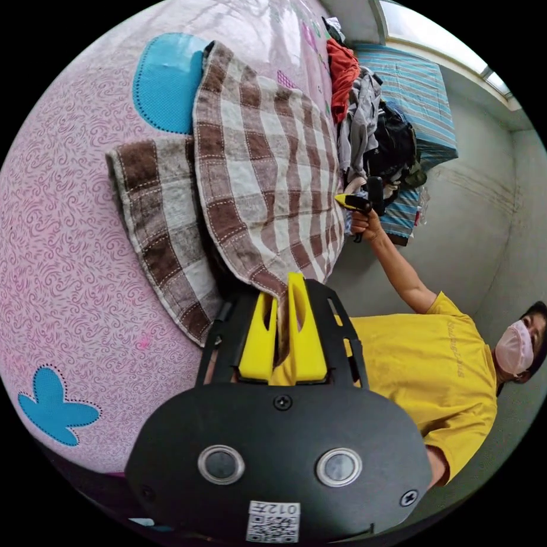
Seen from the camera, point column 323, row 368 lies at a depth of 6.2 cm.
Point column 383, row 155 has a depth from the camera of 77.7 cm.
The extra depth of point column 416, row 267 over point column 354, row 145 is 141.4 cm.
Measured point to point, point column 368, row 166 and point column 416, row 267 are 213.9 cm apart.
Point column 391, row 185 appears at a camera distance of 104.1 cm.
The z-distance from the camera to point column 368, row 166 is 83.5 cm.
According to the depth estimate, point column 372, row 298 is 253.3 cm from the camera.
